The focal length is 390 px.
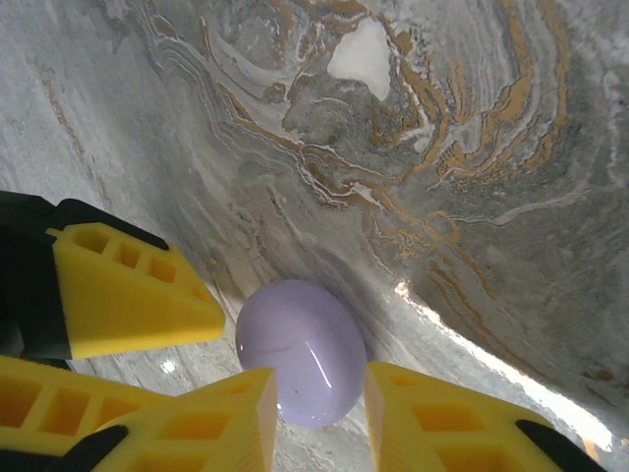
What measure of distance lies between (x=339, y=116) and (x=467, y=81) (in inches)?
1.46

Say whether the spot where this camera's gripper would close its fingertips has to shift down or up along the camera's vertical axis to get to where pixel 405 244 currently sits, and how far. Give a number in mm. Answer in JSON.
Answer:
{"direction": "up", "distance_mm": 33}

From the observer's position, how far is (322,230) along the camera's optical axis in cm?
12.6

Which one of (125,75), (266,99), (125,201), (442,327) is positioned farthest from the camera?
(125,201)

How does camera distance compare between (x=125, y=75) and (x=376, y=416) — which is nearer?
(x=376, y=416)

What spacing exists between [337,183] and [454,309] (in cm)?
5.0

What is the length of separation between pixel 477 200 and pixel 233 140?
3.52 inches

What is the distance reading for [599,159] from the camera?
79 millimetres

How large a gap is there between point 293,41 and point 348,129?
33 millimetres

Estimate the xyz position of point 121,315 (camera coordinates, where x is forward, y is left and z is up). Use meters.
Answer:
(0.133, 0.068, -0.027)

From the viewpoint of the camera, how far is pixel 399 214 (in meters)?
0.109

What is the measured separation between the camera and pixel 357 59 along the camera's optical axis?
107 millimetres

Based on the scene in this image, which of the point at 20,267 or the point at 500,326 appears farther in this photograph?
the point at 20,267

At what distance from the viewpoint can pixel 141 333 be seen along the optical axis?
0.455ft

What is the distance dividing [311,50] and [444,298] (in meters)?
0.082

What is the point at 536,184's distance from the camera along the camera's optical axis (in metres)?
0.087

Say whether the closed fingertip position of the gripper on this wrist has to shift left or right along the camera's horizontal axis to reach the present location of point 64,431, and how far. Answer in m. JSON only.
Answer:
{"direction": "left", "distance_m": 0.060}

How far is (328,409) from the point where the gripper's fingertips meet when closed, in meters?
0.030

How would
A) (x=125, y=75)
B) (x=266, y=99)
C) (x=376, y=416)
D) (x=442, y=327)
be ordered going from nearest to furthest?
(x=376, y=416) < (x=442, y=327) < (x=266, y=99) < (x=125, y=75)

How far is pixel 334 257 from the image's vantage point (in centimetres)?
12.6

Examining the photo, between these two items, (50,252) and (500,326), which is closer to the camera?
(500,326)

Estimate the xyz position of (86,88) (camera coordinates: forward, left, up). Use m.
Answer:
(0.202, 0.121, 0.078)

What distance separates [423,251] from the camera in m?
0.107

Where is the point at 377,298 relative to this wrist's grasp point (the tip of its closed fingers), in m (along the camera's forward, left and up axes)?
(0.026, -0.018, 0.016)

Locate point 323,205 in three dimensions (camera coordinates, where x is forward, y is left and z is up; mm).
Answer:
(124, -3, 10)

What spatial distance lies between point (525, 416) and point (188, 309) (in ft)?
0.356

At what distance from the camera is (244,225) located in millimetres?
149
